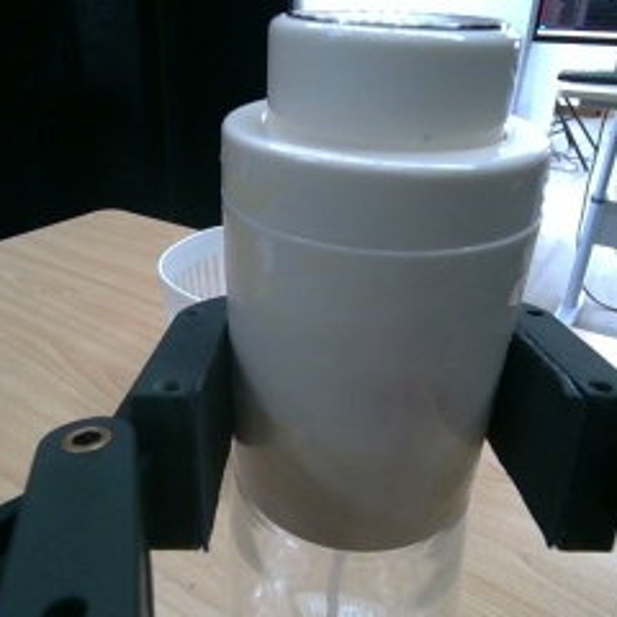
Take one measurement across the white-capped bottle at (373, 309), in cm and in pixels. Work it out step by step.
True span ≈ 3.9 cm
Opposite edges: (227, 309), (515, 309)
Span in the image = 515 − 227 = 288 px
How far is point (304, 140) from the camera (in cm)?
6.3
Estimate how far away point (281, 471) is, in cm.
8.1
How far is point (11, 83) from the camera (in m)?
1.28
